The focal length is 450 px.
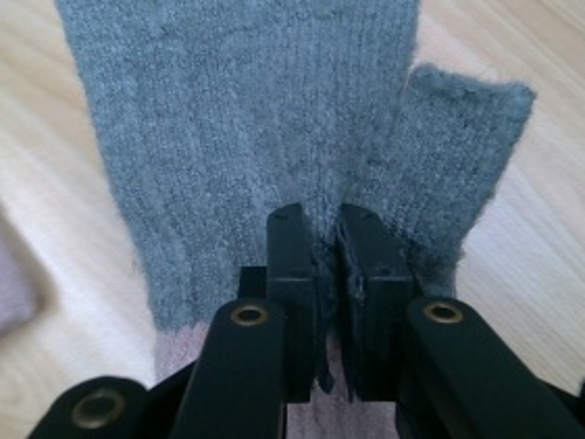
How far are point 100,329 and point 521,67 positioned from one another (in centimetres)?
23.3

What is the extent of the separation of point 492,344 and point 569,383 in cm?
17.9

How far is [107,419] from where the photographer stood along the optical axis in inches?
2.12

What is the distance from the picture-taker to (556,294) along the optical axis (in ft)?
0.68

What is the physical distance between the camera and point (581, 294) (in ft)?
0.69

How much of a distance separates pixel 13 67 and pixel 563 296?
0.28 m

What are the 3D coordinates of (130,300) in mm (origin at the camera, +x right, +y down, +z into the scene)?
(-72, 36, 199)

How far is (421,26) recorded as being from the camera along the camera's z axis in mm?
220

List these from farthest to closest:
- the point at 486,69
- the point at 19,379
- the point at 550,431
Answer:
1. the point at 486,69
2. the point at 19,379
3. the point at 550,431

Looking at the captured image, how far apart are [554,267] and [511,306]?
0.03m

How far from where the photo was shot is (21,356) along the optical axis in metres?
0.19

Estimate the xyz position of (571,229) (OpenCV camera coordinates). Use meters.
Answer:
(0.130, 0.005, 0.213)

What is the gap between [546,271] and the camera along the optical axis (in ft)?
0.69

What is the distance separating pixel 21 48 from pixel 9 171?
61 millimetres

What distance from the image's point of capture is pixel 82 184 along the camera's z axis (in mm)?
205

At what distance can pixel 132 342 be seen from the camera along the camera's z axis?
0.644 feet

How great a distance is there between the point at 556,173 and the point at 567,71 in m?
0.05

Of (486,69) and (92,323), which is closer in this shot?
(92,323)

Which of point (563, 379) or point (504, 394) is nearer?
point (504, 394)

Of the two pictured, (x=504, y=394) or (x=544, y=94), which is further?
(x=544, y=94)

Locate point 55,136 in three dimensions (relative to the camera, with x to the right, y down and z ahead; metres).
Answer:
(-0.111, -0.039, 0.207)

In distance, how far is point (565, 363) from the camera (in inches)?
8.05

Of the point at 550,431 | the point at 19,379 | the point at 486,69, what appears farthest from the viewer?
the point at 486,69
